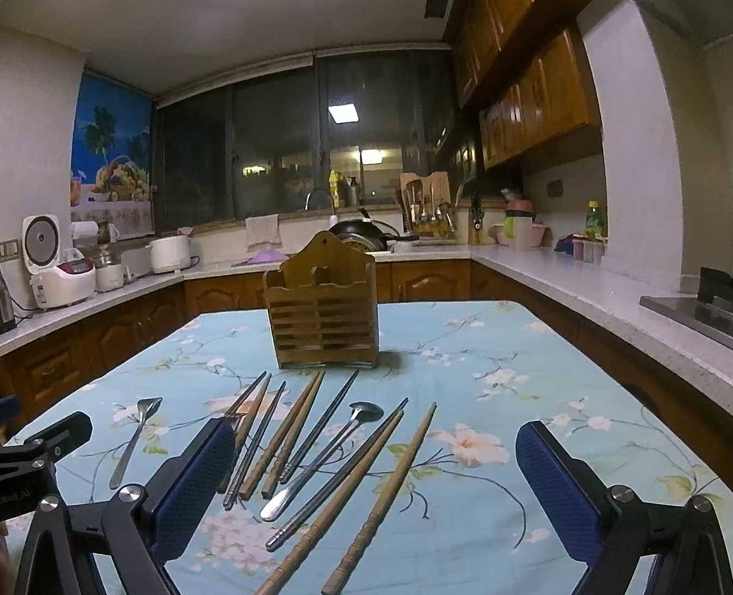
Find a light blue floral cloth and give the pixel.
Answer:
(476,578)

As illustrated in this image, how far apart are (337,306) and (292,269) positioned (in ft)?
0.35

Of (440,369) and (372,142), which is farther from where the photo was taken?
(372,142)

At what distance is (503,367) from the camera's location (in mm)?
406

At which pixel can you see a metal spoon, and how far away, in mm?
(324, 458), 262 mm

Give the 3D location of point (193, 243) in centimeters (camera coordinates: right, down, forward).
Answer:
(-119.4, -39.3, 210.7)

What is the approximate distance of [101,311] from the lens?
39.34 inches

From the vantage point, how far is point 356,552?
0.537 ft

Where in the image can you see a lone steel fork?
[134,440]

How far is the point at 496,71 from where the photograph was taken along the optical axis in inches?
48.96

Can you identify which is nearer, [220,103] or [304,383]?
[304,383]

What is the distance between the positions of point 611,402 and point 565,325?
345 millimetres

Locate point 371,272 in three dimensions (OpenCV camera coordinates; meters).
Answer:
(0.006, -0.032, 0.431)

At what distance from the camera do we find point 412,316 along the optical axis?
66.9cm

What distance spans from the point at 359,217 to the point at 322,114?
2.734 ft

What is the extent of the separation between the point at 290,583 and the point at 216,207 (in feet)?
8.04

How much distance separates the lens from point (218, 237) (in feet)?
6.88

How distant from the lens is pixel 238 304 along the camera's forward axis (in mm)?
1580

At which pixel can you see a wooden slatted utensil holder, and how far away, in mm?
[323,314], 444 mm

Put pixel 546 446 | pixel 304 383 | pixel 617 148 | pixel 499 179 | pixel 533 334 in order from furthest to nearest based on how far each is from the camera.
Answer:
pixel 499 179 → pixel 617 148 → pixel 533 334 → pixel 304 383 → pixel 546 446

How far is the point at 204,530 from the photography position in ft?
0.57
